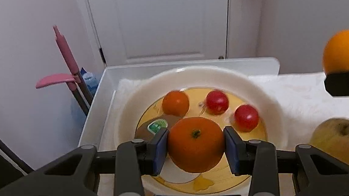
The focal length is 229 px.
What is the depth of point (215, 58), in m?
1.41
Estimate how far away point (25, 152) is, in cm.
60.5
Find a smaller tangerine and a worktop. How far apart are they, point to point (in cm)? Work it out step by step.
Smaller tangerine: at (175, 103), depth ~ 27.8 cm
Worktop: at (301, 95), depth ~ 32.7 cm
Difference in the image plane ~ 18.7 cm
Depth difference = 32.7 - 27.8 = 4.9 cm
Straight-line distance = sqrt(difference in the image plane**2 + depth difference**2) = sqrt(18.7**2 + 4.9**2) = 19.3 cm
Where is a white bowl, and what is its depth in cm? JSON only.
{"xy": [264, 95], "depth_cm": 29.0}
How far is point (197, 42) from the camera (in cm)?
132.5
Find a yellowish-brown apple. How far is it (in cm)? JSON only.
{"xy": [339, 141], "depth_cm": 19.5}
